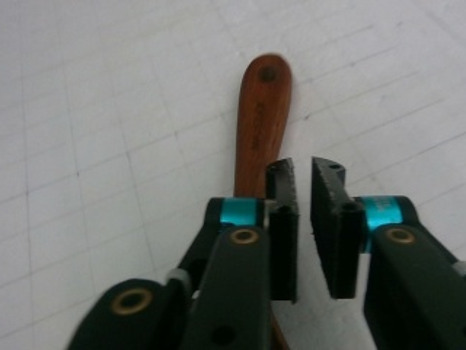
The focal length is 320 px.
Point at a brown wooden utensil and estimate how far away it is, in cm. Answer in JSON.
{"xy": [265, 80], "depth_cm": 14.1}
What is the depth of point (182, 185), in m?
0.137
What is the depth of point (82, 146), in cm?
15.3
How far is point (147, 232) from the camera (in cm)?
12.9
